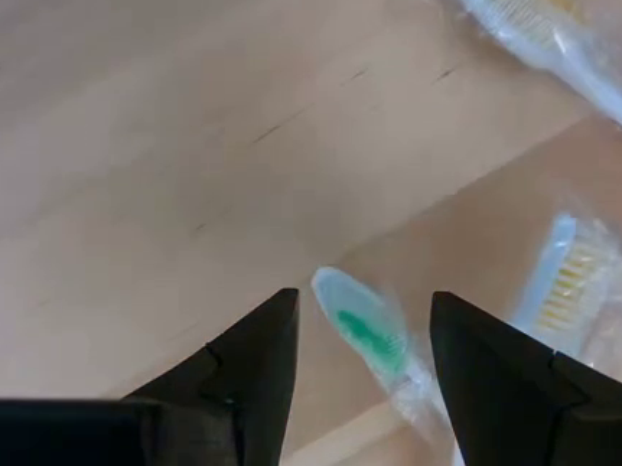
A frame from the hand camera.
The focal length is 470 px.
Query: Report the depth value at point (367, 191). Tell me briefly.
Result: 122 mm or so.
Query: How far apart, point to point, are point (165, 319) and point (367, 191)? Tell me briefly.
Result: roughly 62 mm
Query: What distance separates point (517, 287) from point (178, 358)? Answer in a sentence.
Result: My estimate is 99 mm.
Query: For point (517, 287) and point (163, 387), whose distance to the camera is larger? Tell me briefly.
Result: Point (517, 287).
